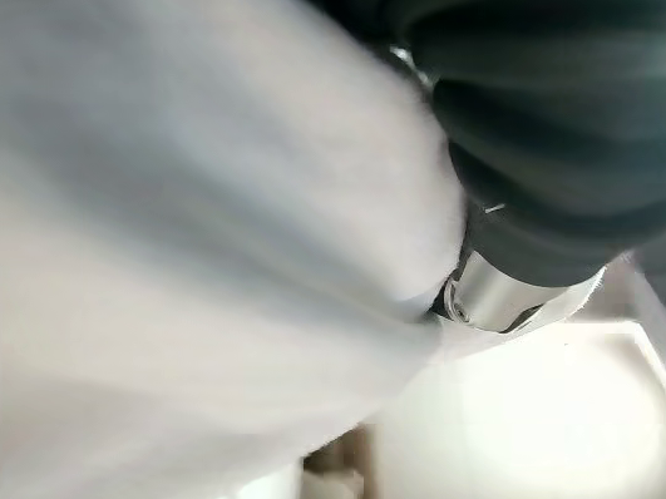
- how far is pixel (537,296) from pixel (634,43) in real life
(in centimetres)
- 3.9 centimeters
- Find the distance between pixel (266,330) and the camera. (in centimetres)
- 6.7 centimeters
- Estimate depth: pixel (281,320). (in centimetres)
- 6.7 centimeters
